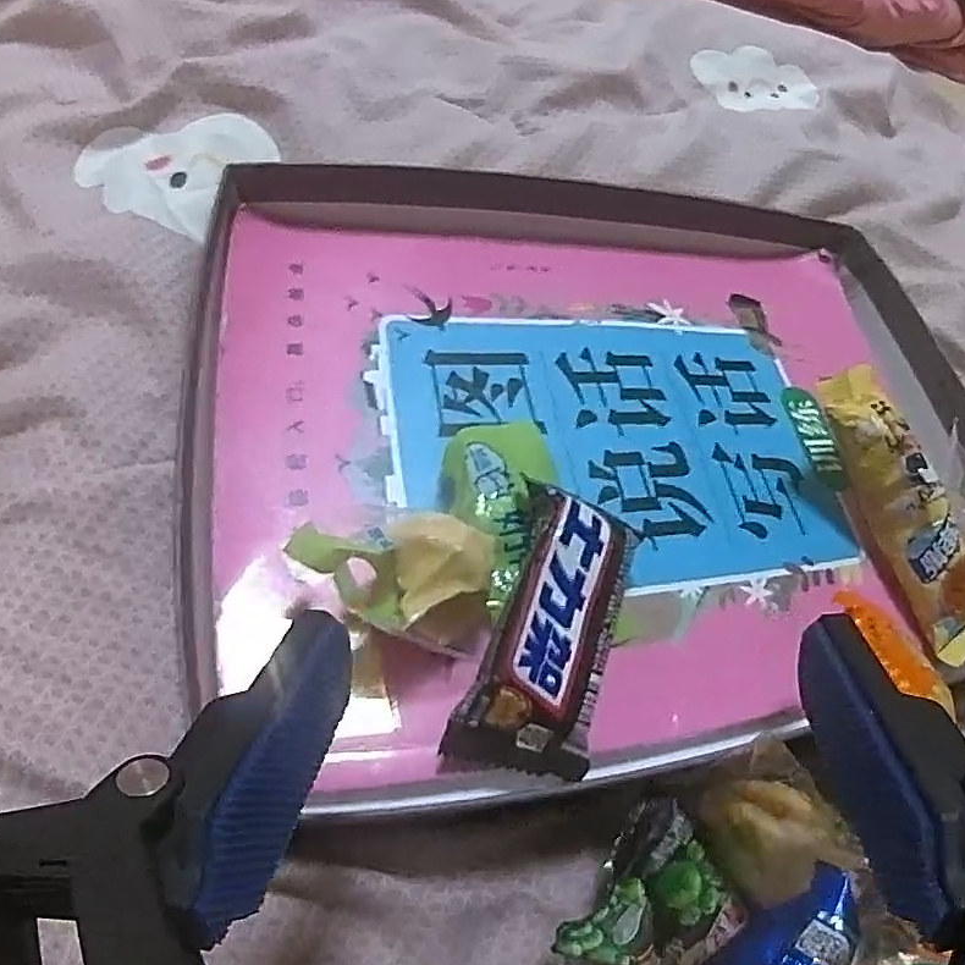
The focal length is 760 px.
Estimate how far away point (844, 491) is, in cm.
28.6
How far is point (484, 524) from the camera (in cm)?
20.4
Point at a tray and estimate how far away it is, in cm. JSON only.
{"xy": [376, 313], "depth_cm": 26.4}
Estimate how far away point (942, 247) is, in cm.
41.5
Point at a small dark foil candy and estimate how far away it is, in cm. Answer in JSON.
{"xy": [525, 710], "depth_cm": 17.7}
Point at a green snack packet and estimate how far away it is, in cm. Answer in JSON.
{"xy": [491, 467], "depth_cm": 21.2}
